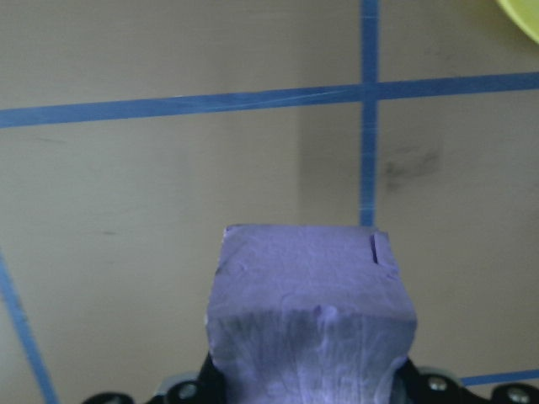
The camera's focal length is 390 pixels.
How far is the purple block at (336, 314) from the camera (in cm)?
10.6
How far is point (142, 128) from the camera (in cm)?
22.5
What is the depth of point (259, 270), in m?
0.123
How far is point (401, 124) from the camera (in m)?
0.233
